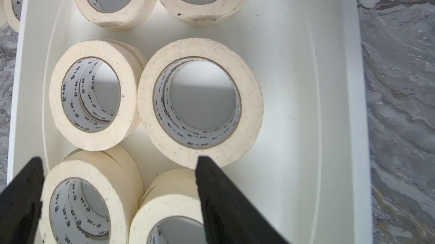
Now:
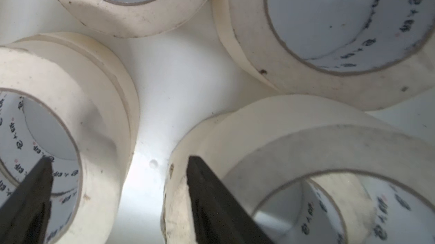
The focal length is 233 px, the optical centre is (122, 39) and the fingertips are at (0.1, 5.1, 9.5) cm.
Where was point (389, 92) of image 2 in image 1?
[234, 1]
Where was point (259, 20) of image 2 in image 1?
out of view
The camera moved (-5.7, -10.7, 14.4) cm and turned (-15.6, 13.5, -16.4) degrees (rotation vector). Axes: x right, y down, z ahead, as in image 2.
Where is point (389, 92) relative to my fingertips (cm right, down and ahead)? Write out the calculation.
Match in image 1: (234, 1)
Lens distortion: small
With the camera's turn undone = (234, 1) rotated by (15.6, -13.5, 16.4) degrees = (192, -36)
Disparity in x = 192 − 389 = -197 px
Pixels from centre = 192 − 122 = 70 px
Depth = (focal length × move right − pixels from centre × move ahead) / disparity = (233 × (-5.7) − 70 × 14.4) / (-197) = (-1328.1 − 1008) / (-197) = -2336.1 / (-197) = 11.9 cm
Right of the camera = (x − centre x) × depth / focal length = (389 − 122) × 11.9 / 233 = 13.6 cm
Down from the camera = (y − centre y) × depth / focal length = (92 − 39) × 11.9 / 233 = 2.7 cm
Offset = (right, down, depth) − fingertips = (13.6, 2.7, 11.9) − (0.1, 5.1, 9.5) = (13.5, -2.4, 2.4) cm
Between the fingers? no
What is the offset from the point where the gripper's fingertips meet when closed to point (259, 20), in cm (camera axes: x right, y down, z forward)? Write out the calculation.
Match in image 1: out of view, so can't triangulate
Depth by eye ≈ 12.5 cm
Right of the camera = (x − centre x) × depth / focal length = (259 − 122) × 12.5 / 233 = 7.3 cm
Down from the camera = (y − centre y) × depth / focal length = (20 − 39) × 12.5 / 233 = -1.0 cm
Offset = (right, down, depth) − fingertips = (7.3, -1.0, 12.5) − (0.1, 5.1, 9.5) = (7.2, -6.1, 3.0) cm
Between the fingers? no
